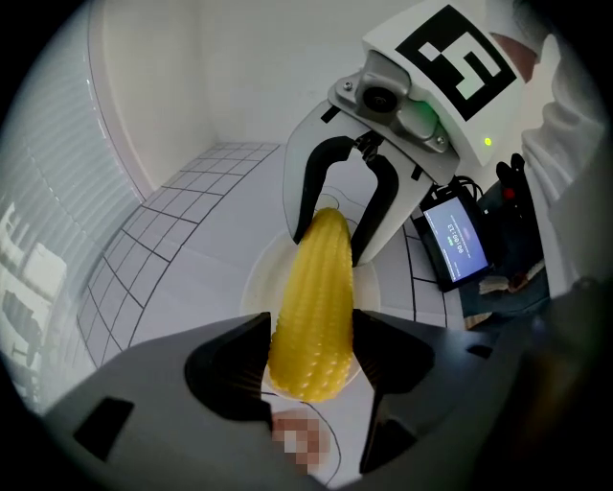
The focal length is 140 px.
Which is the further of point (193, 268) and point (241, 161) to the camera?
point (241, 161)

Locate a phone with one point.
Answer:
(458, 240)

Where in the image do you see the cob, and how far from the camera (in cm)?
[311,308], 7.7 cm

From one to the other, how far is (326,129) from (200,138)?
1.521ft

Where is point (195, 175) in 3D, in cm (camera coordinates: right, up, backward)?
(-26.0, 15.8, -26.5)

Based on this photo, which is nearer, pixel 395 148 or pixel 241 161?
pixel 395 148

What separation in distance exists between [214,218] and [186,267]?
81mm

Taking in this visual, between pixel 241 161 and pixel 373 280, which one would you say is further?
pixel 241 161

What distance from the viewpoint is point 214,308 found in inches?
4.75

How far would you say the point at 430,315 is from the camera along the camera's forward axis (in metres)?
0.122

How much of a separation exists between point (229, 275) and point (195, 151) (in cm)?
42.0

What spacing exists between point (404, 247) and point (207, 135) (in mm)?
575

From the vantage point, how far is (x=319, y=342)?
2.52 inches

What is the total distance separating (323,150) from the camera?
8.9cm

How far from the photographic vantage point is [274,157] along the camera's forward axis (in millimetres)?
309

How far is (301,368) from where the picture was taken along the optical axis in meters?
0.055

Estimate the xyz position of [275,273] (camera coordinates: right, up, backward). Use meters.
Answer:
(-0.034, -0.031, -0.143)

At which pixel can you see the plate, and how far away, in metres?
[256,281], 0.134 metres

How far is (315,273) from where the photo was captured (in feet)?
0.333

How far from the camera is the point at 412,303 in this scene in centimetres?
13.2
